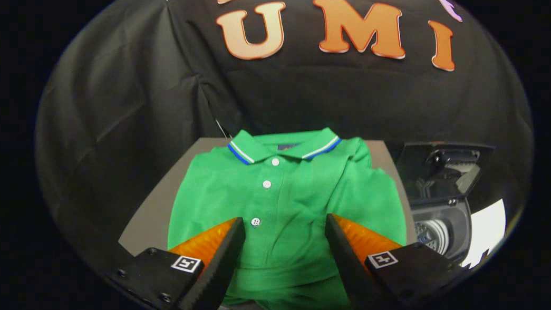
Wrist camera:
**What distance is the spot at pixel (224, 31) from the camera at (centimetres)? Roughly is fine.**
That's 61 centimetres.

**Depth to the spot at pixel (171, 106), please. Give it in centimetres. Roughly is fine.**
Roughly 73 centimetres from the viewpoint.

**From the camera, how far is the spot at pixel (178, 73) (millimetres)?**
It's roughly 695 millimetres from the lens.

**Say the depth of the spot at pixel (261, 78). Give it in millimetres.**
The depth is 768 millimetres.

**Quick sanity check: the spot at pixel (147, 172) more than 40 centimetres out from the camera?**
Yes

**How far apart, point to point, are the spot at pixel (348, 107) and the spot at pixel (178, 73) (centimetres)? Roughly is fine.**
I get 89 centimetres.

